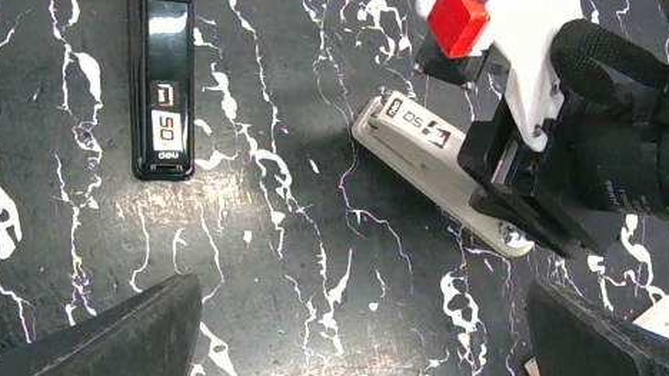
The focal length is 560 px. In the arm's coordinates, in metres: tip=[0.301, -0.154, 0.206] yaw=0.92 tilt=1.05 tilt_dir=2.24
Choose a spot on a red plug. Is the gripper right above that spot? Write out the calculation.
Red plug: at (458, 17)
Spot straight below the gripper: (229, 289)
Offset right in the picture ≈ 0.033 m
Offset up in the picture ≈ 0.085 m
Picture right, in the arm's axes = (cos(yaw), sin(yaw)) = (cos(0.92), sin(0.92)) = (0.606, 0.796)
Picture up, in the arm's axes = (-sin(yaw), cos(yaw)) = (-0.796, 0.606)
Move = offset right × picture right + offset up × picture up = 0.033 × (0.606, 0.796) + 0.085 × (-0.796, 0.606) = (-0.048, 0.078) m
New position = tip + move = (0.301, -0.154) + (-0.048, 0.078) = (0.253, -0.076) m
Distance to move = √((-0.048)² + 0.078²) = 0.092 m
Lined up (within 0.02 m)? 0.092 ≥ 0.02, so no
